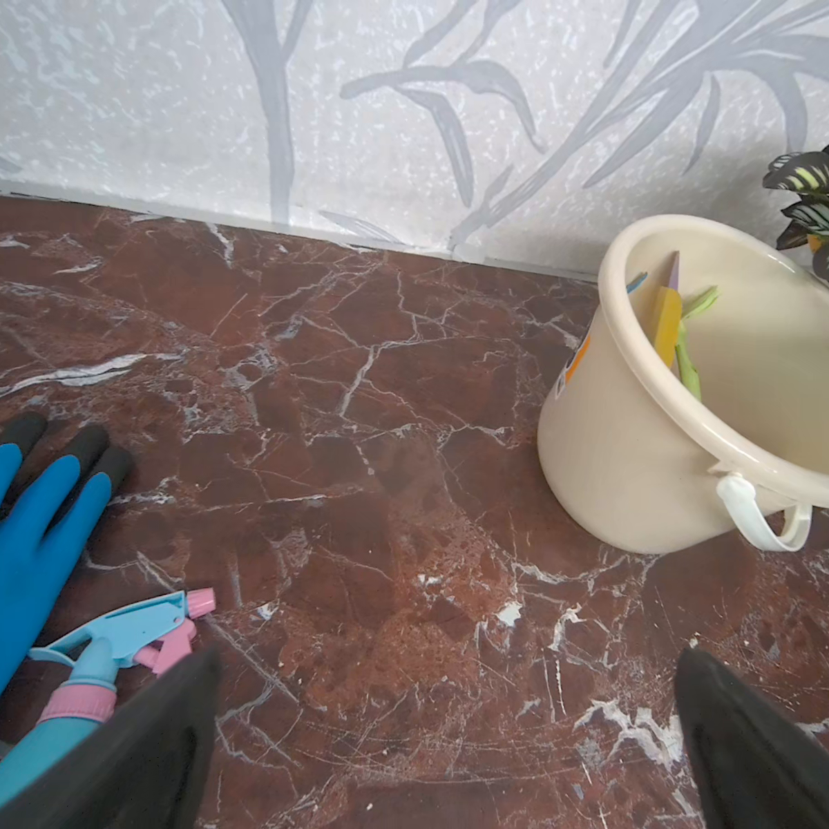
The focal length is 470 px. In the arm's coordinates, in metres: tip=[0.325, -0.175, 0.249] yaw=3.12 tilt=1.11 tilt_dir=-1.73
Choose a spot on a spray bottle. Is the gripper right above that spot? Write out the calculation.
Spray bottle: pixel (121, 637)
Spot straight below the gripper: (340, 737)
Error right in the image: about -0.131 m
Error up in the image: about 0.043 m
Image right, in the arm's axes = (cos(yaw), sin(yaw)) = (cos(3.12), sin(3.12)) = (-1.000, 0.022)
Image up, in the arm's axes = (-sin(yaw), cos(yaw)) = (-0.022, -1.000)
Move = error right * image right + error up * image up = -0.131 * (-1.000, 0.022) + 0.043 * (-0.022, -1.000) = (0.130, -0.046) m
Goal = tip + move = (0.325, -0.175) + (0.130, -0.046) = (0.455, -0.221) m
Distance to move = sqrt(0.130^2 + (-0.046)^2) = 0.138 m
Lined up (within 0.02 m)? 0.138 >= 0.02, so no
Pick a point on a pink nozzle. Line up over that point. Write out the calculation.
Pink nozzle: pixel (199, 597)
Spot straight below the gripper: (340, 737)
Error right in the image: about -0.095 m
Error up in the image: about 0.067 m
Image right, in the arm's axes = (cos(yaw), sin(yaw)) = (cos(3.12), sin(3.12)) = (-1.000, 0.022)
Image up, in the arm's axes = (-sin(yaw), cos(yaw)) = (-0.022, -1.000)
Move = error right * image right + error up * image up = -0.095 * (-1.000, 0.022) + 0.067 * (-0.022, -1.000) = (0.094, -0.069) m
Goal = tip + move = (0.325, -0.175) + (0.094, -0.069) = (0.419, -0.244) m
Distance to move = sqrt(0.094^2 + (-0.069)^2) = 0.117 m
Lined up before moving (within 0.02 m)? 0.117 >= 0.02, so no
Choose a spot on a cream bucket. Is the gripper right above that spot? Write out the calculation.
Cream bucket: pixel (664, 470)
Spot straight below the gripper: (340, 737)
Error right in the image: about 0.172 m
Error up in the image: about 0.125 m
Image right, in the arm's axes = (cos(yaw), sin(yaw)) = (cos(3.12), sin(3.12)) = (-1.000, 0.022)
Image up, in the arm's axes = (-sin(yaw), cos(yaw)) = (-0.022, -1.000)
Move = error right * image right + error up * image up = 0.172 * (-1.000, 0.022) + 0.125 * (-0.022, -1.000) = (-0.175, -0.121) m
Goal = tip + move = (0.325, -0.175) + (-0.175, -0.121) = (0.150, -0.296) m
Distance to move = sqrt((-0.175)^2 + (-0.121)^2) = 0.213 m
Lined up (within 0.02 m)? 0.213 >= 0.02, so no
